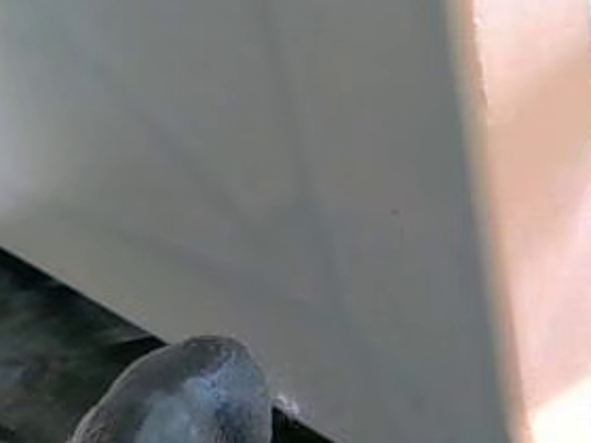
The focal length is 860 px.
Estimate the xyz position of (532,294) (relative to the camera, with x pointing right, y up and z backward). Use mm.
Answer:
(49, -15, -174)

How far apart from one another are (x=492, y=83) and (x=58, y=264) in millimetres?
300

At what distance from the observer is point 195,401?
85 millimetres

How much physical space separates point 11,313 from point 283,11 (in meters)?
0.309

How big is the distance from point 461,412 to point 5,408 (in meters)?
0.232

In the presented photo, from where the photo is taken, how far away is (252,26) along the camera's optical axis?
0.197 metres

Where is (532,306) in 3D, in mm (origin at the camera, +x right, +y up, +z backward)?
(50, -18, -175)

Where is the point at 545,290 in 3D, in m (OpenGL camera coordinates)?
(0.053, -0.014, -0.175)

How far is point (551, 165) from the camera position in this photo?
0.168m

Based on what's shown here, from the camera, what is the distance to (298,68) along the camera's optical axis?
0.621ft

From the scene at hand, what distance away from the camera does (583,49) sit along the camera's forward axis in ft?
0.543

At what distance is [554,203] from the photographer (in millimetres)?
171

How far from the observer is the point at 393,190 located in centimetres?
18.1

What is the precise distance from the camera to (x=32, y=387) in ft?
1.214

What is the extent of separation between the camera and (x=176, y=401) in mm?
82

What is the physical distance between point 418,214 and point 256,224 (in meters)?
0.069
